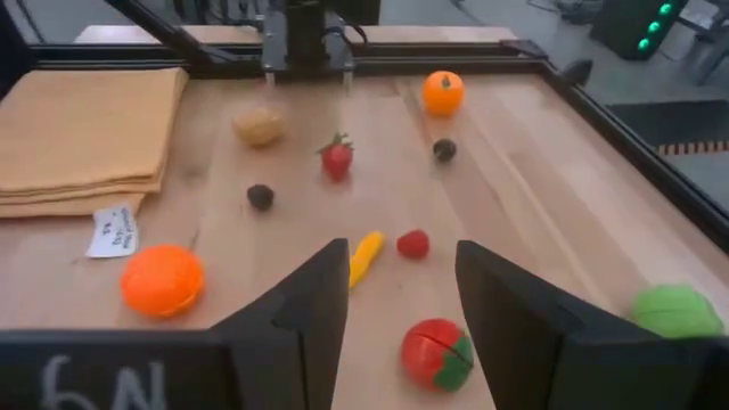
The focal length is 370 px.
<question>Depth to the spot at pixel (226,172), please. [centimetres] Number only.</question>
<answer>37.2</answer>
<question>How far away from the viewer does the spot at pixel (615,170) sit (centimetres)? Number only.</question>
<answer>42.6</answer>
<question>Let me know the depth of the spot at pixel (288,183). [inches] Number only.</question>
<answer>14.5</answer>
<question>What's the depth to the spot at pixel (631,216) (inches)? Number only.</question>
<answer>14.7</answer>
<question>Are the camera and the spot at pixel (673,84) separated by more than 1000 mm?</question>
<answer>yep</answer>
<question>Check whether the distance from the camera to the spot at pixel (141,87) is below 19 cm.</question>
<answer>nope</answer>
